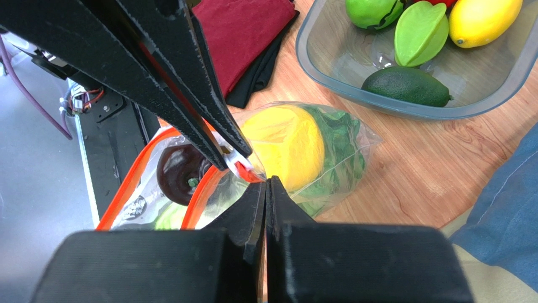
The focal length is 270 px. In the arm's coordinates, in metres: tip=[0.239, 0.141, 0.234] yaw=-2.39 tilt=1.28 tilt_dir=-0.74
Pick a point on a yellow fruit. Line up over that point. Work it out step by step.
Yellow fruit: pixel (481, 19)
Going straight down, the gripper lands at: (309, 227)
Gap right in the picture ≈ 0.225 m
Gap up in the picture ≈ 0.223 m
Picture right, in the arm's axes = (cos(yaw), sin(yaw)) = (cos(-2.39), sin(-2.39)) = (-0.731, -0.683)
Picture up, in the arm's axes = (-sin(yaw), cos(yaw)) = (0.683, -0.731)
Move = gap right × picture right + gap up × picture up = 0.225 × (-0.731, -0.683) + 0.223 × (0.683, -0.731) = (-0.012, -0.317) m
New position = tip + move = (0.239, 0.141) + (-0.012, -0.317) = (0.227, -0.176) m
Distance to move = √((-0.012)² + (-0.317)²) = 0.317 m
Lined up already (within 0.02 m)? 0.317 ≥ 0.02, so no
